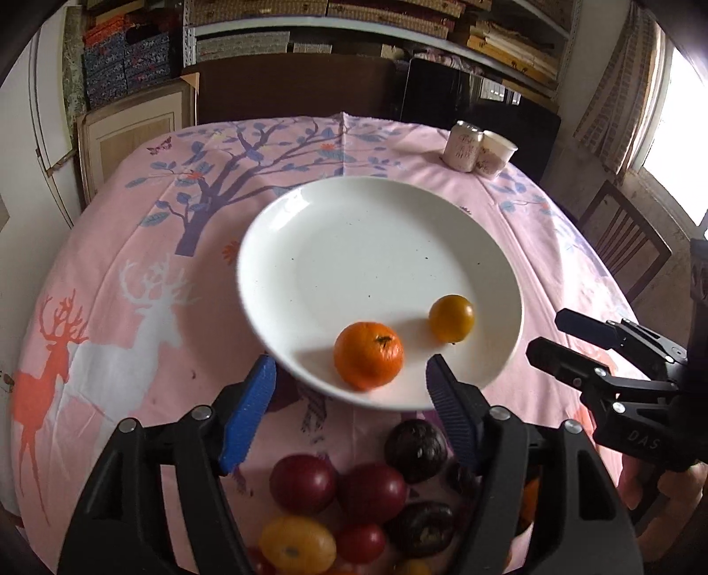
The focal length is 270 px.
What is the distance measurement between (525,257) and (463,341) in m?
0.199

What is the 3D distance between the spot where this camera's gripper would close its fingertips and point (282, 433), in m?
0.081

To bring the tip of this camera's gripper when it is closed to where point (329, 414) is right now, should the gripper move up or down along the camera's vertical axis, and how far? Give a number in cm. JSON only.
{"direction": "down", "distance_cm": 5.0}

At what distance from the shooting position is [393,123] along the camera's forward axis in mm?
560

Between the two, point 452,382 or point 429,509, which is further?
point 429,509

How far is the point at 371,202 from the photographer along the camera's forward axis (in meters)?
0.301

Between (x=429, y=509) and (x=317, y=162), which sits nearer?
(x=429, y=509)

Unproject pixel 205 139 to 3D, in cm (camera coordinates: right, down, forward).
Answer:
(-27.9, -29.3, 41.2)

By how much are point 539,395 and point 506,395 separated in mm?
41

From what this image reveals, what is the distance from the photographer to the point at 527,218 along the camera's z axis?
1.252 feet

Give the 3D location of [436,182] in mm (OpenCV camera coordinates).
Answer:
(140, -178, 402)

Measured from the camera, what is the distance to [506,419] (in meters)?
0.066

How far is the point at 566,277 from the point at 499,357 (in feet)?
0.786

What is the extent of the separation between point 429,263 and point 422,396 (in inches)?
5.67

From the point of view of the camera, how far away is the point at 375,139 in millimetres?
476

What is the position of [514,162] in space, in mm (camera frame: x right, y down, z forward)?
(889, -695, 1160)

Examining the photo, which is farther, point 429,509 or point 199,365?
point 199,365

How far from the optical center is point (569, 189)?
1.092 meters

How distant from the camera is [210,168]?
35.1cm

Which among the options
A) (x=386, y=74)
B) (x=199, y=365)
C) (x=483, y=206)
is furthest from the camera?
(x=386, y=74)

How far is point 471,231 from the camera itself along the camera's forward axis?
281 millimetres

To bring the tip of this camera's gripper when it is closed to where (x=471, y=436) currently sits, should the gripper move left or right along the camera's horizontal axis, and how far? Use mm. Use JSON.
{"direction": "right", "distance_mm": 36}

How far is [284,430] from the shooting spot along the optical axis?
16.3 cm

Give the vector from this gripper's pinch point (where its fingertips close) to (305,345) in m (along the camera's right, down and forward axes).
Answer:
(-0.032, 0.004, 0.061)

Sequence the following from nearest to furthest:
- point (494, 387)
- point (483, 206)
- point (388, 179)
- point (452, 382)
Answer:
point (452, 382), point (494, 387), point (388, 179), point (483, 206)

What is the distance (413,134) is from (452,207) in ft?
1.162

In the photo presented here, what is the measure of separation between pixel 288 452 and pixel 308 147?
0.444m
